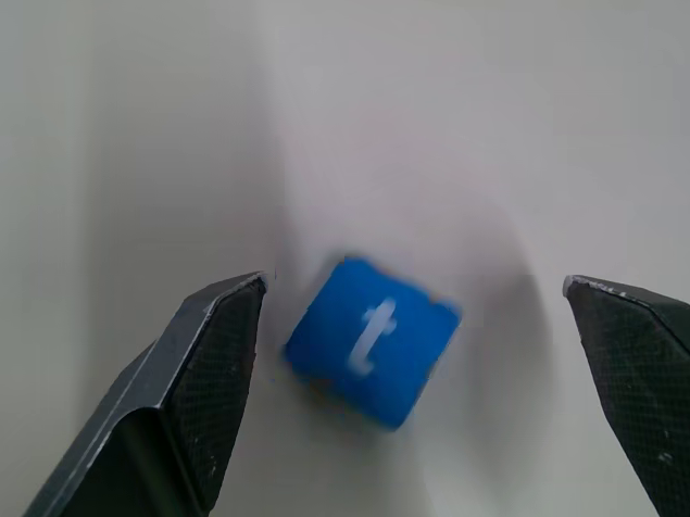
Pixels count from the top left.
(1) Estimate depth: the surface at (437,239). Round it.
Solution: 0.12 m.
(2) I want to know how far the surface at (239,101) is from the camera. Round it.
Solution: 0.13 m.
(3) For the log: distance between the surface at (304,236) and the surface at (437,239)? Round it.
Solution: 0.04 m.
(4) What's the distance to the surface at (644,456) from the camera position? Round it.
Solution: 0.07 m.
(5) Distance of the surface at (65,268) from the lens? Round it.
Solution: 0.10 m.
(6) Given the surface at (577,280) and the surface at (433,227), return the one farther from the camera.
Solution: The surface at (433,227).
